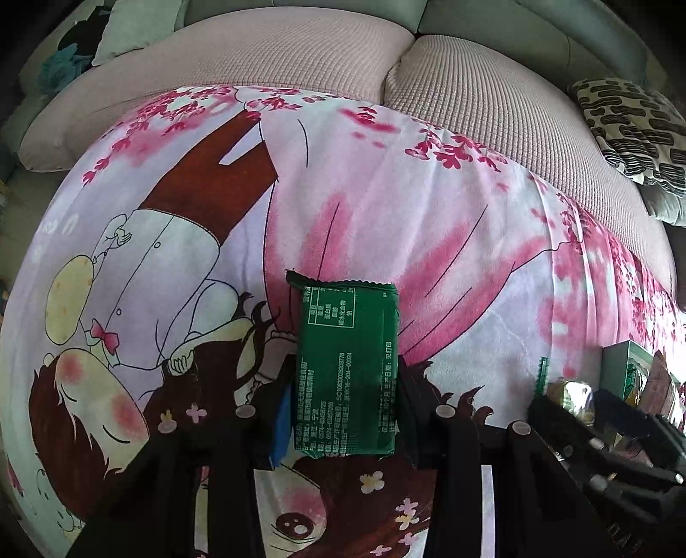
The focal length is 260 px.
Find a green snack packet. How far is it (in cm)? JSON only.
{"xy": [346, 374], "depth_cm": 9.7}
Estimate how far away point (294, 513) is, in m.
0.10
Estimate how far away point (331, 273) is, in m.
0.13
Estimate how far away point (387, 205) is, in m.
0.15
